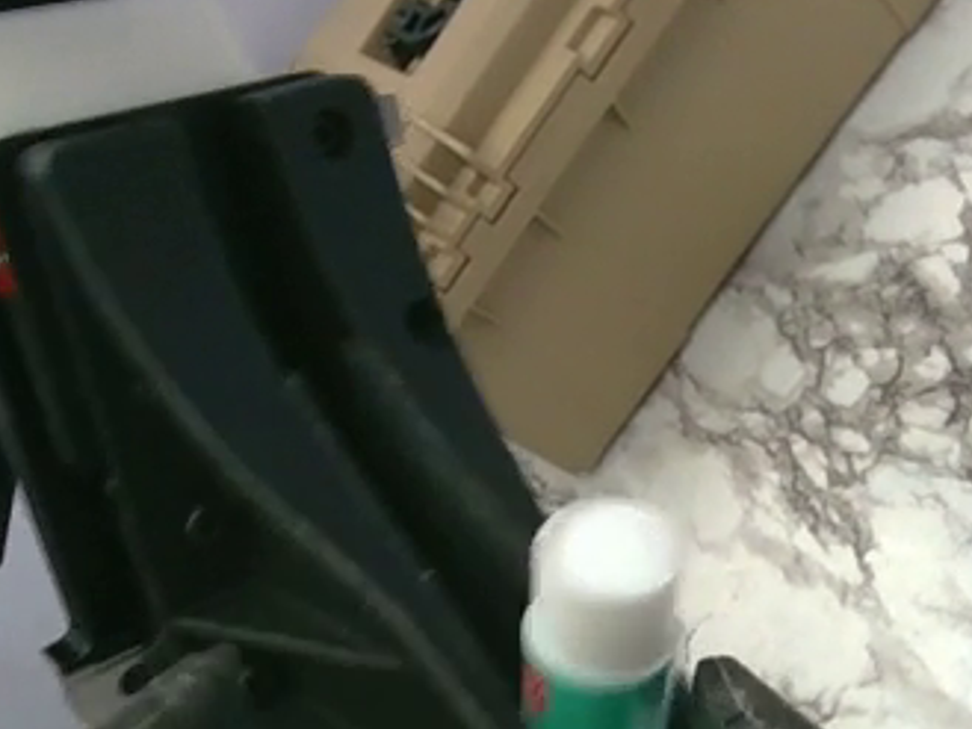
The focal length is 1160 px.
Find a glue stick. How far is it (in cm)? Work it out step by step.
Location: (604, 568)
Edges: (524, 714), (666, 719)
Span in the image = sqrt((666 - 524)^2 + (719 - 714)^2) = 142 px
Real span ≈ 1.9 cm
Depth = focal length * real span / span in the image = 1160 * 1.9 / 142 = 15.5 cm
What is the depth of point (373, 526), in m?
0.17
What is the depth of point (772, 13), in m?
0.58
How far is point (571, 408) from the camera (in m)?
0.65
